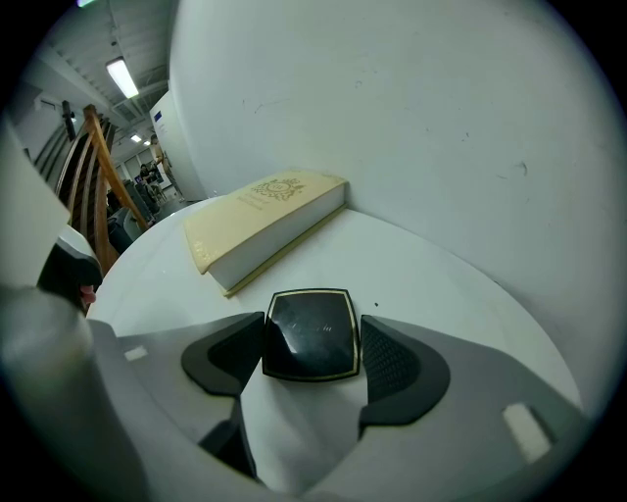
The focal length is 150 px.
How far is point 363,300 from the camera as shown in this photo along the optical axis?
4.98 inches

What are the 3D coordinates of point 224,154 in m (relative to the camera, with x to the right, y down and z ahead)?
(-0.398, -0.412, 0.542)

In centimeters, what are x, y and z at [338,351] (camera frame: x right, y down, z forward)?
(1.6, 7.0, 8.6)

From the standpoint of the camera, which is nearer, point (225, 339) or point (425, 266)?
point (225, 339)

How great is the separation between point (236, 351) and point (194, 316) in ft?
0.361

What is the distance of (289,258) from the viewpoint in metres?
0.172

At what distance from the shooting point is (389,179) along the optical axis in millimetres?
166

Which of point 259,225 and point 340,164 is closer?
point 259,225

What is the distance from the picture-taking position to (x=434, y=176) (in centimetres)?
12.5

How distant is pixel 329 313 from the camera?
0.333ft

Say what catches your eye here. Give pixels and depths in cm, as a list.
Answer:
- black square compact [313,334]: 9.4 cm

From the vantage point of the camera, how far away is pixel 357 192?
0.698ft

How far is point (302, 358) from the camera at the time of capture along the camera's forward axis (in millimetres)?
84

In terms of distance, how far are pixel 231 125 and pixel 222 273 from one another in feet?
1.683

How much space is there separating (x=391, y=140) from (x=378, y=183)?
0.188ft

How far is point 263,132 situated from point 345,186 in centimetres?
24.6

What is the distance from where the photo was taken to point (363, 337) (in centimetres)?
8.6

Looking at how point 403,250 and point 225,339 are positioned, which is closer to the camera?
point 225,339
